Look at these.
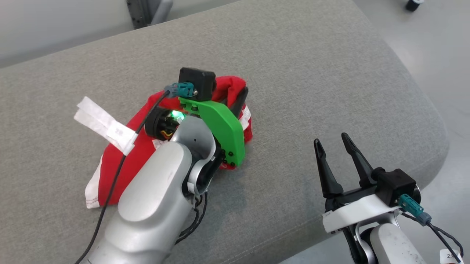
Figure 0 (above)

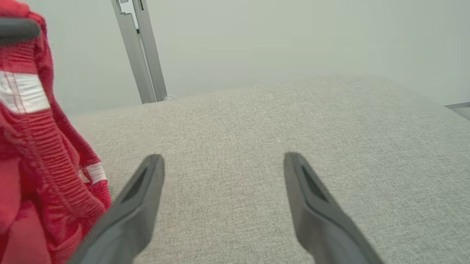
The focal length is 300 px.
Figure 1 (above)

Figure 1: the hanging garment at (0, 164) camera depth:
16.2cm.
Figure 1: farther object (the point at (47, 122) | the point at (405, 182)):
The point at (405, 182).
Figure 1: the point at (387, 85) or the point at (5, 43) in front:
The point at (5, 43).
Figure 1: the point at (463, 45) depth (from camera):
89.4cm.
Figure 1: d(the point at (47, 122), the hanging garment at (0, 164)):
3.9cm.
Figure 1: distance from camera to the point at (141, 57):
75.9cm.
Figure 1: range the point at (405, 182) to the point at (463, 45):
83.8cm.
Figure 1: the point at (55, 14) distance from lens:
67.0cm.
